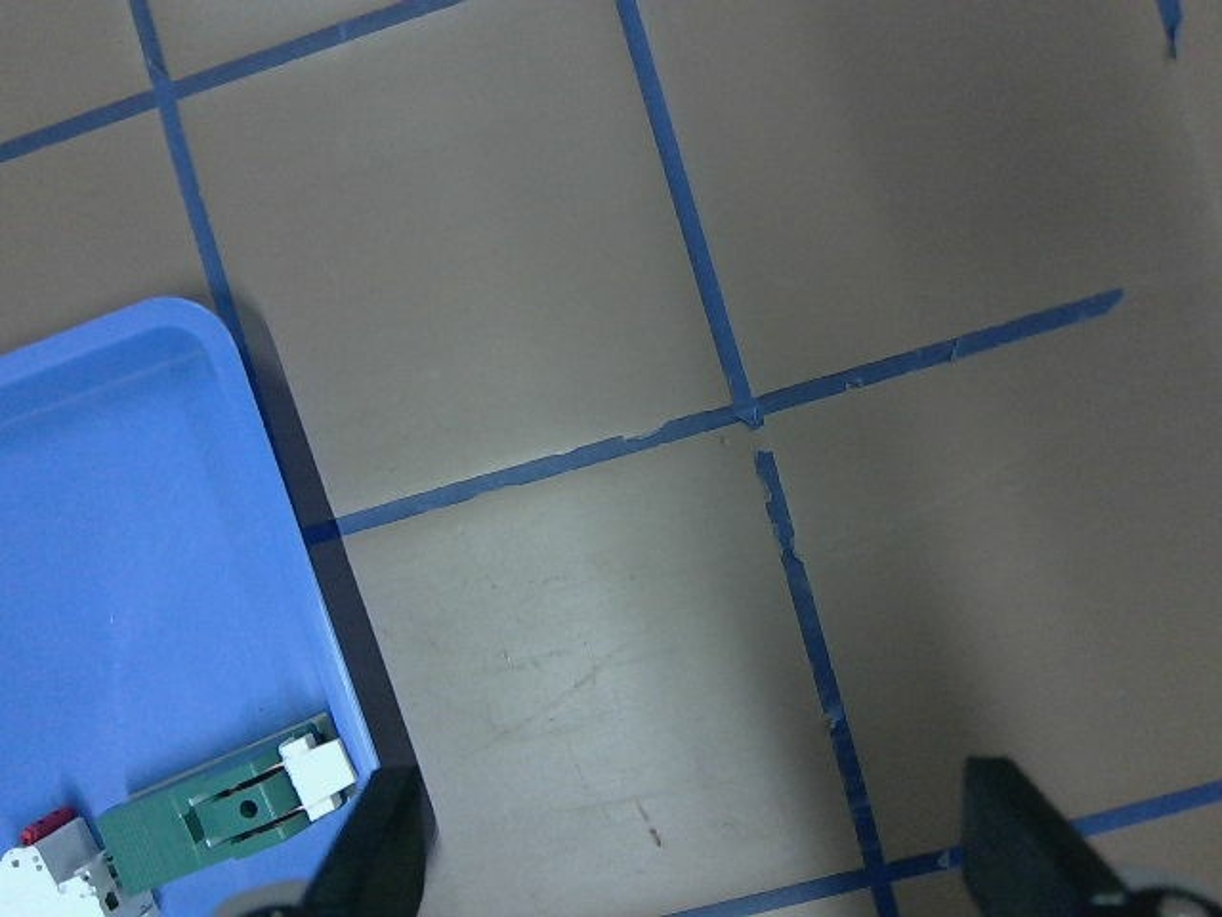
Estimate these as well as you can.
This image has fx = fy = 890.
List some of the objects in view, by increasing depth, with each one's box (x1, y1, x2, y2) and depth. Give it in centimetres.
1. green plastic part: [97, 714, 334, 894]; 41.4 cm
2. white plastic part: [279, 736, 355, 821]; 41.7 cm
3. white plastic part: [0, 818, 158, 917]; 43.8 cm
4. red plastic part: [19, 806, 76, 846]; 45.0 cm
5. blue plastic tray: [0, 298, 376, 917]; 46.0 cm

